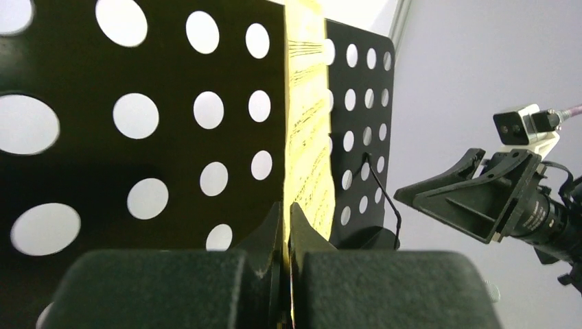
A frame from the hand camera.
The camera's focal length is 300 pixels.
Q1. What is the depth value of the spot at <23, 186>?
A: 111 mm
B: 163 mm
A1. A

Q2. When you look at this picture and think about how far things are from the camera, which would you say is nearer, the spot at <443, 79> or the spot at <535, 195>?
A: the spot at <535, 195>
B: the spot at <443, 79>
A2. A

Q3. Distance from camera to the spot at <449, 116>: does it exceed 2000 mm?
A: Yes
B: No
A3. B

Q4. depth of the spot at <527, 215>
A: 453 mm
B: 293 mm
A4. B

